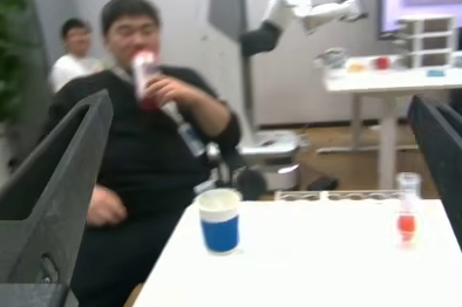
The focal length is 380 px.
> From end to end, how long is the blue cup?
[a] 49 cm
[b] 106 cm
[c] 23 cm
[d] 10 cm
d
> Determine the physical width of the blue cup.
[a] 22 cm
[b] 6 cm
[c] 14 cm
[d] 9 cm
b
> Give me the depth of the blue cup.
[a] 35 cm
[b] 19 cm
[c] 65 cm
c
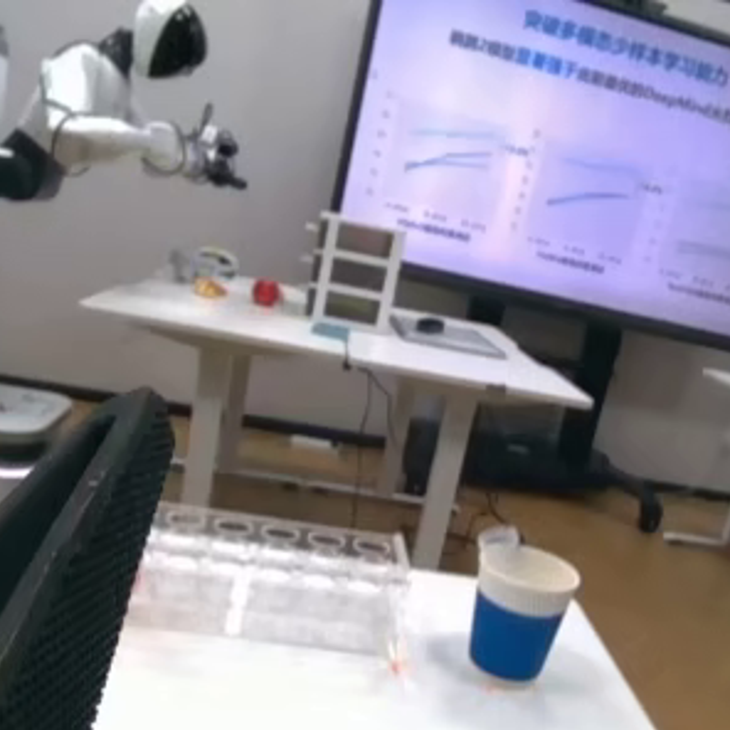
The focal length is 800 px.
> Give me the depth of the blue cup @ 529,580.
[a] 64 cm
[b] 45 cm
a
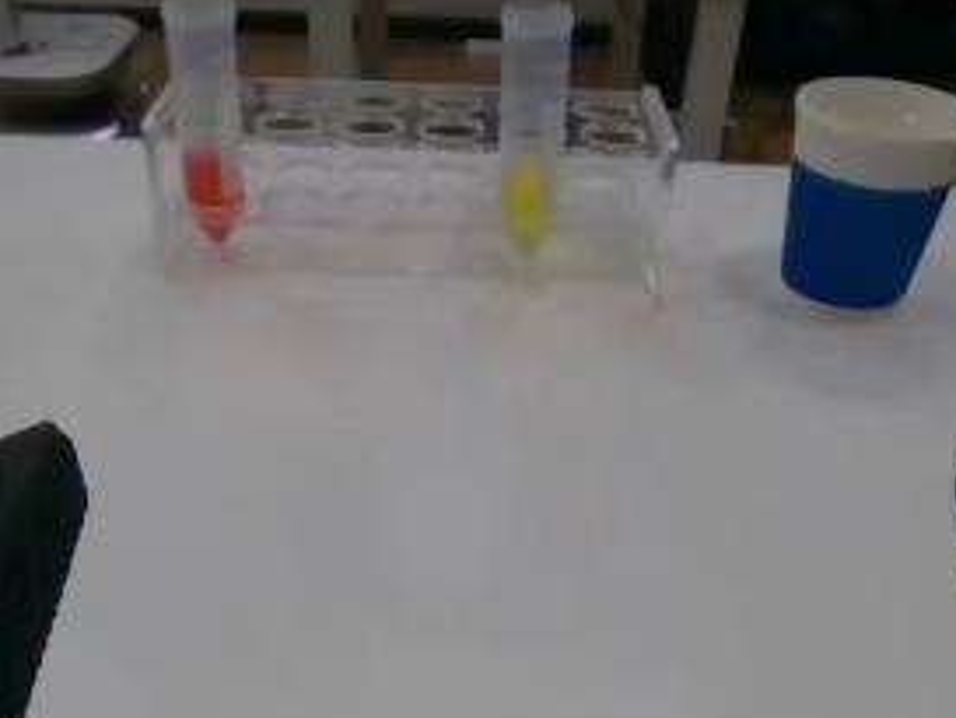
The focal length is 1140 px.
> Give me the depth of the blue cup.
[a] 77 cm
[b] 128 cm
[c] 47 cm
c
